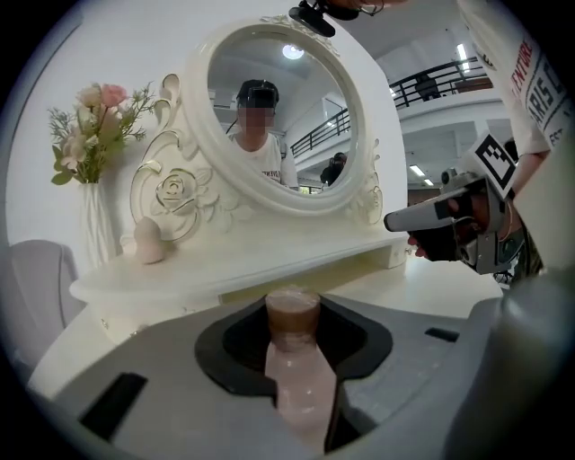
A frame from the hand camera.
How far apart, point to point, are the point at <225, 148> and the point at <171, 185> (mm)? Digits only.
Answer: 104
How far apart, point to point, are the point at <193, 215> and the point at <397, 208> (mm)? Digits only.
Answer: 791
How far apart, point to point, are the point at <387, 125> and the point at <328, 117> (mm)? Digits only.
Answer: 3879
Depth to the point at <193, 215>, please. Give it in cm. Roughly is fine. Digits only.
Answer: 19
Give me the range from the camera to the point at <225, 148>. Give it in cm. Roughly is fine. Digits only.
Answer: 19
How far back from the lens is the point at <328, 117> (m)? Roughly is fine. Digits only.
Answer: 3.19
